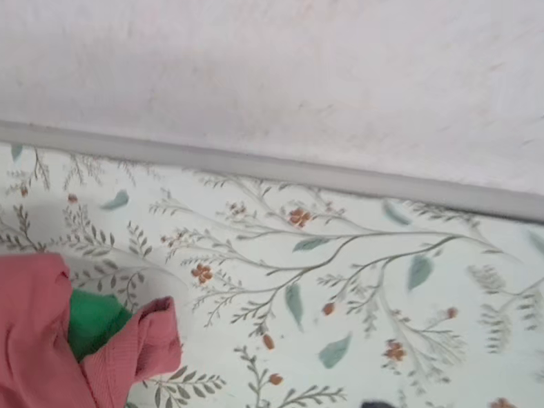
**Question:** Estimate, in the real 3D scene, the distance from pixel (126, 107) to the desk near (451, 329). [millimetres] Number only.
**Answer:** 297

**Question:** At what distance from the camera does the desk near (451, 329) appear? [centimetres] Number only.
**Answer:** 38.7

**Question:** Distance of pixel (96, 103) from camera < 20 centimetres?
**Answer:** no

